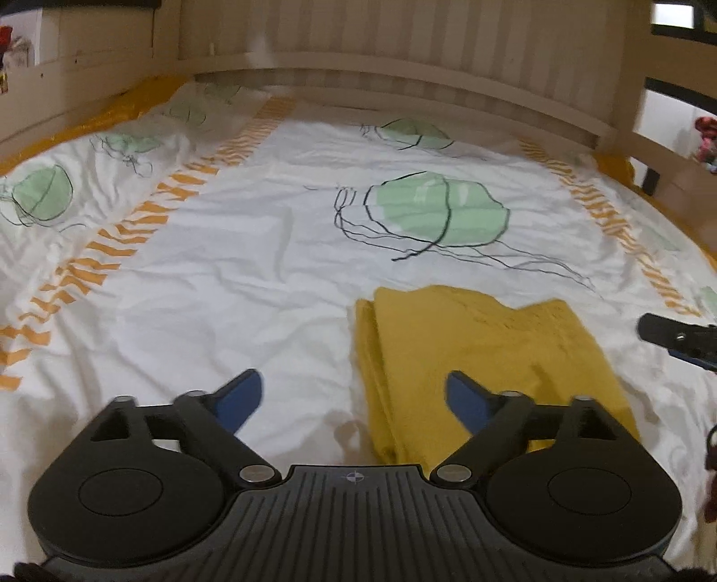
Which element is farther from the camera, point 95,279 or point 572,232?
point 572,232

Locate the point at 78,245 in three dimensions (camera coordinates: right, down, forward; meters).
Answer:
(-0.350, -0.068, 0.311)

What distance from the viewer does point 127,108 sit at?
2.127 feet

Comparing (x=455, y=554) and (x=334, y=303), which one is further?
(x=334, y=303)

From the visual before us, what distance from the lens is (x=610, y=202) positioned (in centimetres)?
59.8

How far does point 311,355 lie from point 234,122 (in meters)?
0.782

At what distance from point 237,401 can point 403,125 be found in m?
0.961

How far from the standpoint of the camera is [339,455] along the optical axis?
0.586 ft

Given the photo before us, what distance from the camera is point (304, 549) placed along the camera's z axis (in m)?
0.042

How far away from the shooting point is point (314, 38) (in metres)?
0.913

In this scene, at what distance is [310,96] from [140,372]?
3.654 feet

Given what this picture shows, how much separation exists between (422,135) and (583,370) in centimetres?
79.4

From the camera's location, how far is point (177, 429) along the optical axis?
80 millimetres

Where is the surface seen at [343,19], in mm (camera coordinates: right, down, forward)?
(-42, -982, 868)

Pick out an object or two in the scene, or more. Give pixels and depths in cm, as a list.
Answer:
- white bedspread (251, 269): 31.3 cm
- yellow knitted garment (475, 354): 21.8 cm
- pale wooden slatted headboard (403, 54): 94.4 cm

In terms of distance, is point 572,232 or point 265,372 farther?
point 572,232

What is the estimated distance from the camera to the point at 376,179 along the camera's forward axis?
52.9 centimetres

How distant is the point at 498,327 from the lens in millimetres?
243
